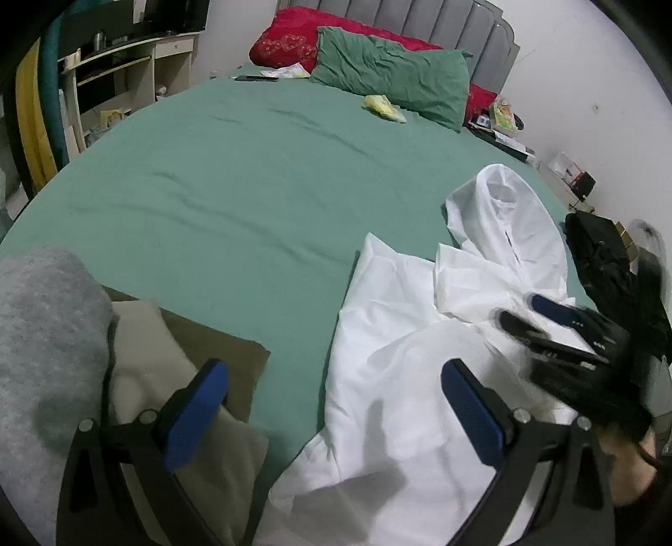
**Can you tell how far the surface at column 192, row 353 is from the camera in cm? Leave out the unit.**
13.1

**Does the photo show a green bed? True or false?**
True.

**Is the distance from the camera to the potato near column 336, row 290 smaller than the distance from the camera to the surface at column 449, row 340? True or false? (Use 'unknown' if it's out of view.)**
unknown

